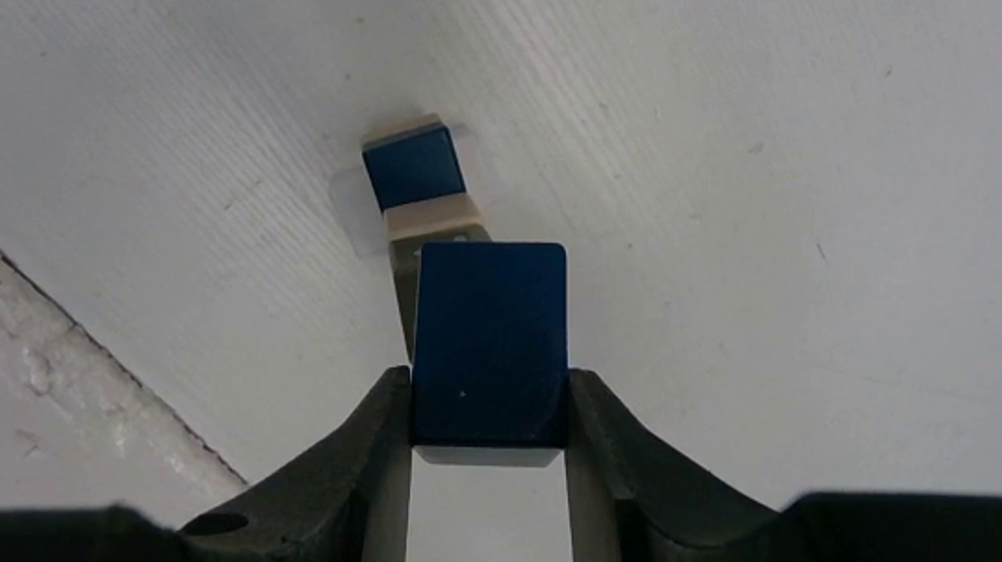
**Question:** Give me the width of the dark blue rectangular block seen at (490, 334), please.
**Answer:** 29 millimeters.

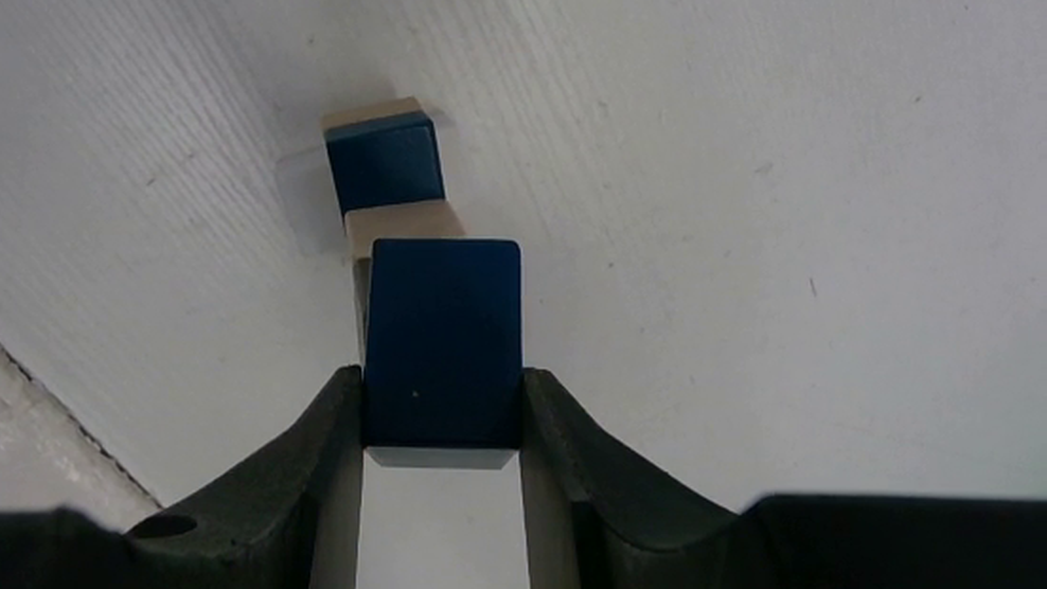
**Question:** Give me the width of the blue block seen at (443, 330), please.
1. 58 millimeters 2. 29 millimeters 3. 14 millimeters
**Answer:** 2. 29 millimeters

